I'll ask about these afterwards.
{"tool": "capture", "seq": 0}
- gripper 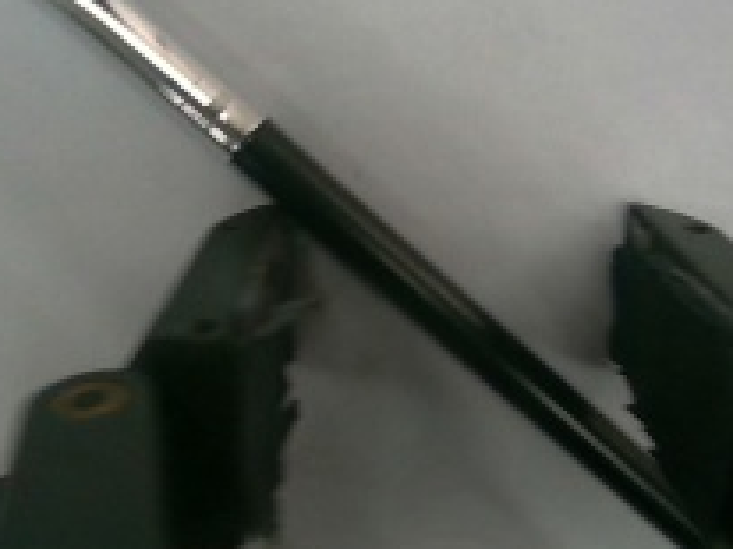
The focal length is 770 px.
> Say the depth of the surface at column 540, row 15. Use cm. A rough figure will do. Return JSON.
{"answer_cm": 10}
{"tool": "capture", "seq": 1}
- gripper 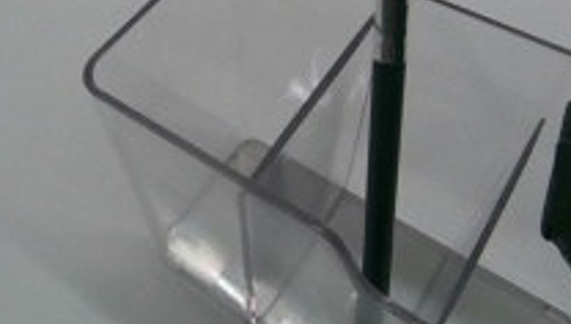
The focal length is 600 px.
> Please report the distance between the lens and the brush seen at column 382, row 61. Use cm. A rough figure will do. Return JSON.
{"answer_cm": 14}
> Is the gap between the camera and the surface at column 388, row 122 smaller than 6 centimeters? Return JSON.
{"answer": false}
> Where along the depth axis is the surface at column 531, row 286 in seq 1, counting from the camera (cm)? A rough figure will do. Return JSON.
{"answer_cm": 21}
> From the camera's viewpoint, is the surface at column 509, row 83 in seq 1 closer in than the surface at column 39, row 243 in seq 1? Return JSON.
{"answer": true}
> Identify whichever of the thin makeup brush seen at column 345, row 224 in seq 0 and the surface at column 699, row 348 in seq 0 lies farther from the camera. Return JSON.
{"answer": "thin makeup brush seen at column 345, row 224 in seq 0"}
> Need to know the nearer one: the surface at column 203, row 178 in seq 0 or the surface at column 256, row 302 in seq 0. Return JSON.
{"answer": "surface at column 256, row 302 in seq 0"}
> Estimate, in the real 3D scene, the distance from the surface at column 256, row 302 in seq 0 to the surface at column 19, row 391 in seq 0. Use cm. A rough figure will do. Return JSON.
{"answer_cm": 6}
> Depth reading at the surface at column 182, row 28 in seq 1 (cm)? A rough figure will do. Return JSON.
{"answer_cm": 14}
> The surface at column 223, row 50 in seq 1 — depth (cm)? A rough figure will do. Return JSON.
{"answer_cm": 17}
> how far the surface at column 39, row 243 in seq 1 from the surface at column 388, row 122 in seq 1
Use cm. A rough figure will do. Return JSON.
{"answer_cm": 14}
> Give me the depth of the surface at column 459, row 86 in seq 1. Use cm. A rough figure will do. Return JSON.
{"answer_cm": 15}
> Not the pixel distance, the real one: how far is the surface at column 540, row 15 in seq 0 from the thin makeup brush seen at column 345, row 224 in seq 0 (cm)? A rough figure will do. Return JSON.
{"answer_cm": 4}
